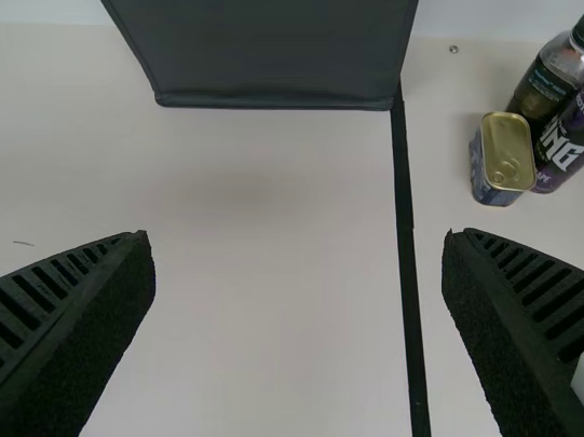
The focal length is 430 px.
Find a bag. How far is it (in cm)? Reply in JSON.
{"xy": [245, 31], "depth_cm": 41.5}
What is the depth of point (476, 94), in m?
0.556
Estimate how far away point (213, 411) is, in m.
0.383
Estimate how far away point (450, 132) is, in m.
0.528
